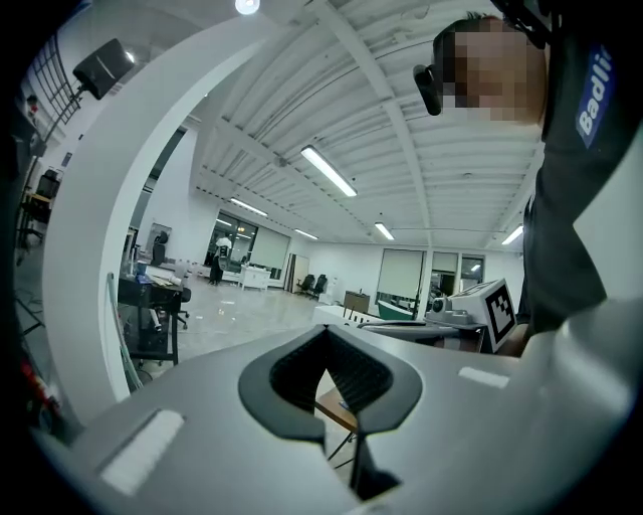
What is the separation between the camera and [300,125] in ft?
5.325

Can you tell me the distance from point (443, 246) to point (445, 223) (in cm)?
126.6

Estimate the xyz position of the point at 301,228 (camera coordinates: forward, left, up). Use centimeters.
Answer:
(511.7, 74.3, 77.6)

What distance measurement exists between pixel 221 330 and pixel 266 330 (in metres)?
0.704

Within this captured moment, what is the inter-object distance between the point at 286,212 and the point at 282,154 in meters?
2.472

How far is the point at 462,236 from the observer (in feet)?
10.388

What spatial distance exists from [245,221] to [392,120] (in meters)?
4.232

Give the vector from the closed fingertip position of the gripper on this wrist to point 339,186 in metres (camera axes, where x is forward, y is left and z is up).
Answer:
(2.169, -0.235, 1.078)

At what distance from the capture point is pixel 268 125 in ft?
5.440

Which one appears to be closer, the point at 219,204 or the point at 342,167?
the point at 342,167

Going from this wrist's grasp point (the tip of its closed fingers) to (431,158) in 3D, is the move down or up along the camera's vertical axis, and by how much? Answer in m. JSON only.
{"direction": "up", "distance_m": 1.302}

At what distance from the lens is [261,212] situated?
4182mm

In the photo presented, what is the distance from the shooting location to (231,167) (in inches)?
107.27

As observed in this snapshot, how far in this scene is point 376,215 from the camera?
3663 mm

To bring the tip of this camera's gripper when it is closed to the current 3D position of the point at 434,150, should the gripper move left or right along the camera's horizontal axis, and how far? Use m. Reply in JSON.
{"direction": "right", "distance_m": 1.398}

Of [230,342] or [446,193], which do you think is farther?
[446,193]

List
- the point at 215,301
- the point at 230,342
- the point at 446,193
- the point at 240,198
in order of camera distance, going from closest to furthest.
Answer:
1. the point at 230,342
2. the point at 446,193
3. the point at 215,301
4. the point at 240,198

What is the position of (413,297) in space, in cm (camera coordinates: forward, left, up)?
(396.9, -262.7, -134.3)

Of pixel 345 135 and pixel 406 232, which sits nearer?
pixel 345 135

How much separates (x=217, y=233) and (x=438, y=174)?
5.221 metres

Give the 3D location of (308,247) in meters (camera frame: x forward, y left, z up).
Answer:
(4.971, 0.484, 0.117)

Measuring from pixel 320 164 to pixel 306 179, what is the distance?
96.4 centimetres

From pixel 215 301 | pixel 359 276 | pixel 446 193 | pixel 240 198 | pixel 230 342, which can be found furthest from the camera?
pixel 359 276

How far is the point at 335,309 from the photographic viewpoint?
2.553 meters

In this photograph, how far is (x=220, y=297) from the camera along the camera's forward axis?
2.996 m

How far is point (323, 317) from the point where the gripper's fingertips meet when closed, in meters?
2.587

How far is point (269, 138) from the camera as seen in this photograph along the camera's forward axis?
1898mm
